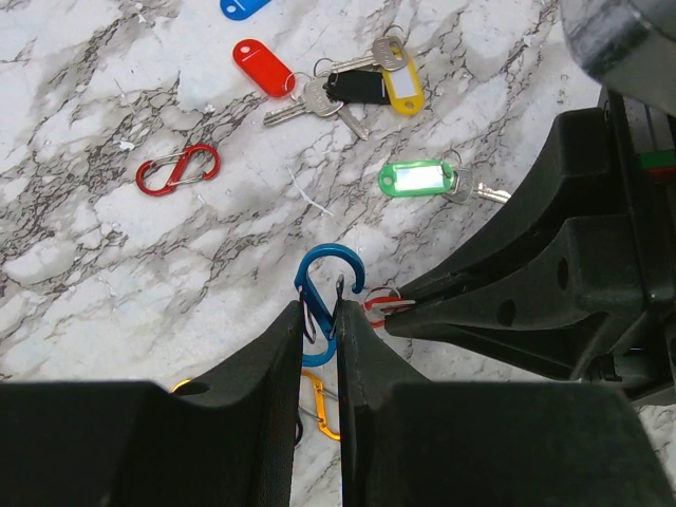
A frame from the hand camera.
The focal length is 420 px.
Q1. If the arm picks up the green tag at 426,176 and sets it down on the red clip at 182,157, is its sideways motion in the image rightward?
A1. No.

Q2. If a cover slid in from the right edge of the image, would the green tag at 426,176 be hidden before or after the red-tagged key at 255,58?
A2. Before.

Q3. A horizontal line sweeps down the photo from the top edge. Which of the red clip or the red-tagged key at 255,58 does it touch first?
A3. The red-tagged key.

